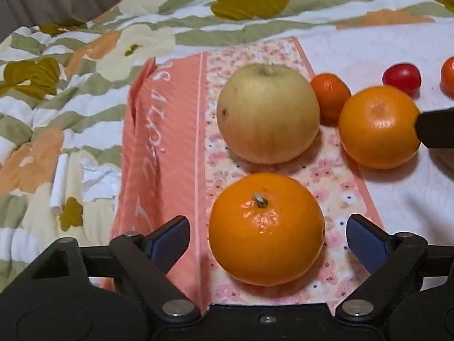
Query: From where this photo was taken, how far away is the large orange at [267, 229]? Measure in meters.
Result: Roughly 0.121 m.
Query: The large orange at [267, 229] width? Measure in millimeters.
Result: I'd say 52 mm.
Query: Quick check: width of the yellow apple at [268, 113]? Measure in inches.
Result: Approximately 2.8 in.
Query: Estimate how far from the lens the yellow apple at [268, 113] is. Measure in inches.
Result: Approximately 7.3 in.
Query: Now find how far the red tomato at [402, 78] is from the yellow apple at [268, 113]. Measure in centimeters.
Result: Roughly 13.4 cm in a straight line.
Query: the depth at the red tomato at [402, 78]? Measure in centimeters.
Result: Estimated at 23.9 cm.
